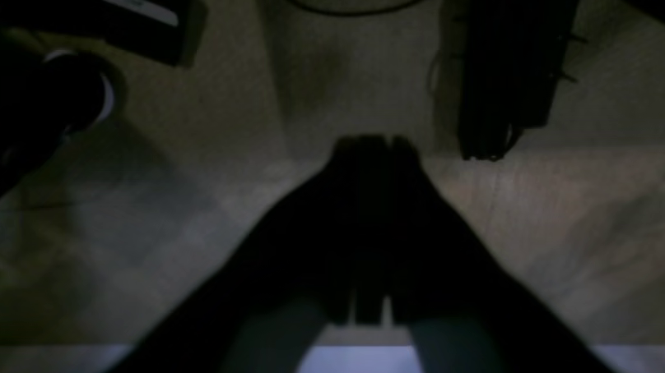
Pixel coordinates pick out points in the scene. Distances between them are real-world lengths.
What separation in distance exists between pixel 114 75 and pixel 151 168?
0.189 meters

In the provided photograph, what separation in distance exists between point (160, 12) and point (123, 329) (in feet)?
3.107

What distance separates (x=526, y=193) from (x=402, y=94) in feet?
1.040

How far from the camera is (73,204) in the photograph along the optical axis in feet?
3.080

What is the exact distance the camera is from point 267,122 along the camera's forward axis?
76.1 cm

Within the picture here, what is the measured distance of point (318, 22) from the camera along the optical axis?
641 millimetres

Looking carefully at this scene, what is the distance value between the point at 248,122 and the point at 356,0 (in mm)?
274

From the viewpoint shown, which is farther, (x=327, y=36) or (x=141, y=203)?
(x=141, y=203)

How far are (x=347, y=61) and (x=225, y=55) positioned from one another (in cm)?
18.5

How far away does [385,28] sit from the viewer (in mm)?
635

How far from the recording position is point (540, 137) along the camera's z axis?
730 mm

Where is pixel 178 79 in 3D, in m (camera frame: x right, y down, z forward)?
(-0.241, -0.169, 0.725)

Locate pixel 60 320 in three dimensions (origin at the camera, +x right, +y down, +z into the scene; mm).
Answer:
(-724, 360, 1237)

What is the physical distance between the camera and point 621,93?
66.4cm

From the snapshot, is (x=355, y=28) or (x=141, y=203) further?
(x=141, y=203)

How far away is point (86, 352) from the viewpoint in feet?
4.084

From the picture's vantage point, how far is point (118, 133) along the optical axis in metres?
0.807

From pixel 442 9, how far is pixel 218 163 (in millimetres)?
465

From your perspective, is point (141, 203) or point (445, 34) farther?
point (141, 203)

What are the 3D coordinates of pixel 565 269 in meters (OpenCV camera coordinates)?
(0.504, 0.181, 0.932)

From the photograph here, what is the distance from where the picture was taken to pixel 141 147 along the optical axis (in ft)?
2.703
